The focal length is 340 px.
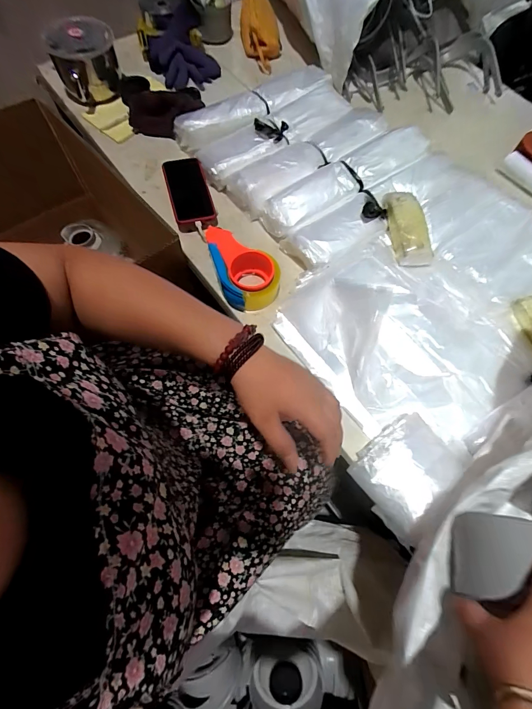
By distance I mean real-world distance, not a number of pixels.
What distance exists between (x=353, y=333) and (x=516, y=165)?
23.09 inches

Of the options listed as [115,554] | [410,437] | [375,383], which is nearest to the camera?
[115,554]

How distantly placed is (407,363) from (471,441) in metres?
0.147

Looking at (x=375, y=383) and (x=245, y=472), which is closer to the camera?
(x=245, y=472)

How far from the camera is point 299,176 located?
696mm

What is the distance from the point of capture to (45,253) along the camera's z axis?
0.317m

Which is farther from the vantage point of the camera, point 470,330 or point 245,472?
point 470,330

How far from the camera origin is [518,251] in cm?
63.8

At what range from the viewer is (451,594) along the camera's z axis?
0.361m

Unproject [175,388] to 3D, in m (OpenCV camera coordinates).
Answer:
(-0.136, 0.052, 0.515)

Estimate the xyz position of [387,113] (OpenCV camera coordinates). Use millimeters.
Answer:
(312, -616, 880)

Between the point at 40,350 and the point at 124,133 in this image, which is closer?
the point at 40,350

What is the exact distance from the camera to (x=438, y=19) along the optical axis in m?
1.000

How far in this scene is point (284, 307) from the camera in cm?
61.2

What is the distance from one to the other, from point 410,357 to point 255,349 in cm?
34.6

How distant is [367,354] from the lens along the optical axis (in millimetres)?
567

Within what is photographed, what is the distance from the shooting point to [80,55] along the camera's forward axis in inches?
29.54

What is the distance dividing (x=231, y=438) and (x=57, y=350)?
314 mm

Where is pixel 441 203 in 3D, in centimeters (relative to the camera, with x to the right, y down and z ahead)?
(36.0, -30.9, 70.5)

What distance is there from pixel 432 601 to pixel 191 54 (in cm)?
122.6

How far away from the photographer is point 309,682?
729 millimetres

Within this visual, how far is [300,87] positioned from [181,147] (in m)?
0.316

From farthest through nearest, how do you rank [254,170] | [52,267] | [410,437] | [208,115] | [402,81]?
1. [402,81]
2. [208,115]
3. [254,170]
4. [410,437]
5. [52,267]
